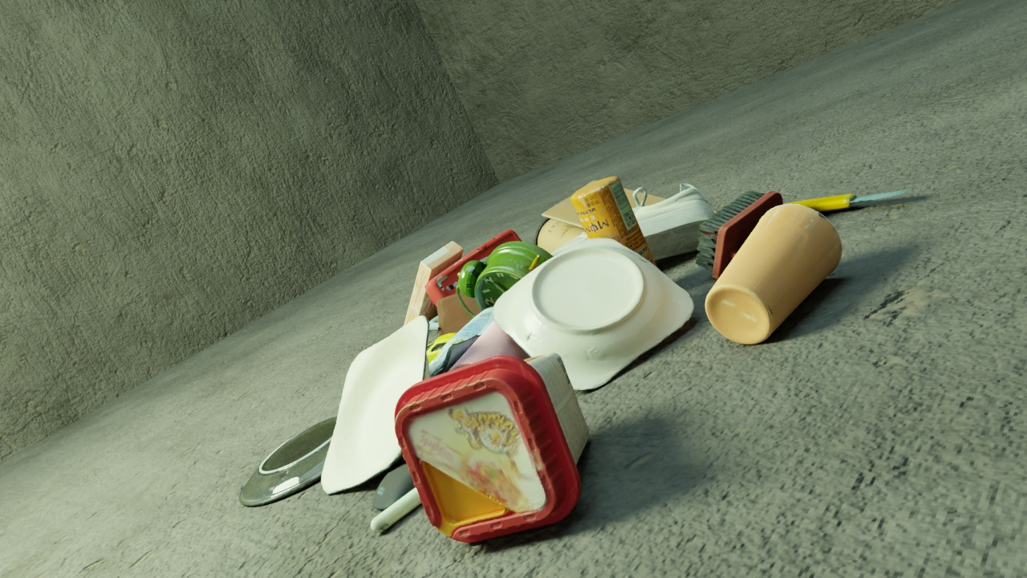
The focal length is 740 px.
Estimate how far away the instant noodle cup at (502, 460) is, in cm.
53.2
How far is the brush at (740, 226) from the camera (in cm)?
81.1
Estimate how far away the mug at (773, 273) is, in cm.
62.9
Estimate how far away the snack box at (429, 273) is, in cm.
120.0
